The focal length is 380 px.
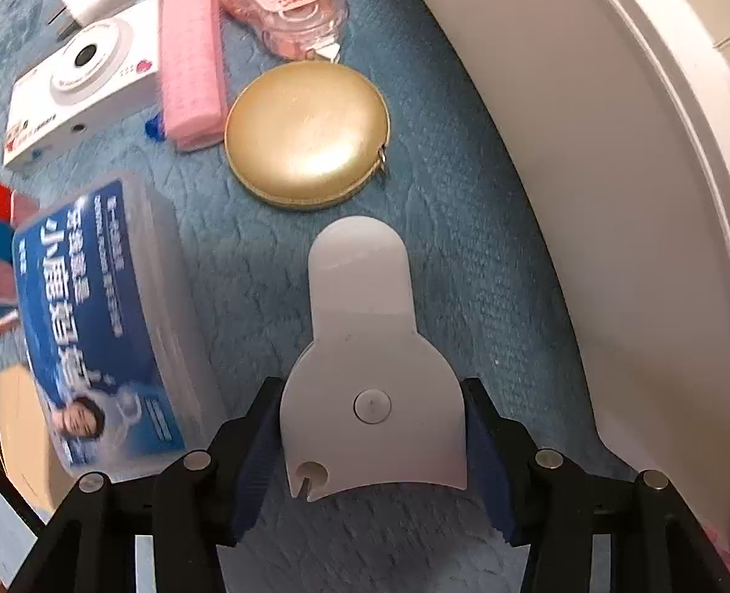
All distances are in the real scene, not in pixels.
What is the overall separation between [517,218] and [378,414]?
9.2 cm

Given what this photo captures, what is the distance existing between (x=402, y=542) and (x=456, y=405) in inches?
3.09

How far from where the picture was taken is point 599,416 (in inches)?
5.10

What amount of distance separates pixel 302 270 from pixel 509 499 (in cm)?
10.0

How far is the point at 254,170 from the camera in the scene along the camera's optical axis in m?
0.12

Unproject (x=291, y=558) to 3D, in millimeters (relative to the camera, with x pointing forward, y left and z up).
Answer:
(129, 31, -110)

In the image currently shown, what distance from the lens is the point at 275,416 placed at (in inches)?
3.82

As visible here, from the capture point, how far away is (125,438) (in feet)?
0.32

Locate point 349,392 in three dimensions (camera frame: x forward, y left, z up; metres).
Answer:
(0.101, 0.004, -0.026)

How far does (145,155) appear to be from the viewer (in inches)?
5.23

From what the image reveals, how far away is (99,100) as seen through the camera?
119 millimetres

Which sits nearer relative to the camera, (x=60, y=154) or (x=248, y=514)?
(x=248, y=514)

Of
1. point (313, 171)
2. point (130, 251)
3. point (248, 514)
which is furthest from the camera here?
point (313, 171)

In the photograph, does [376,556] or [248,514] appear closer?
[248,514]

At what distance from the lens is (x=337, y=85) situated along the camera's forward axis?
12.1 centimetres

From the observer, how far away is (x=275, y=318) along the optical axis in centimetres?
13.3

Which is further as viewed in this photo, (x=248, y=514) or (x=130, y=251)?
(x=130, y=251)

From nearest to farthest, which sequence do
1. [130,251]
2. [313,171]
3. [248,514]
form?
[248,514]
[130,251]
[313,171]

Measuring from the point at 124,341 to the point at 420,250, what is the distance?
0.346 feet

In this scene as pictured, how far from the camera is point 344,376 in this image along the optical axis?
10.3cm

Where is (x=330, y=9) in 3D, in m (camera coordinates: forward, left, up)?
(0.129, 0.015, 0.124)

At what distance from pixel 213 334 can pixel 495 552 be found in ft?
0.49

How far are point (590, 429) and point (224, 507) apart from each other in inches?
5.73
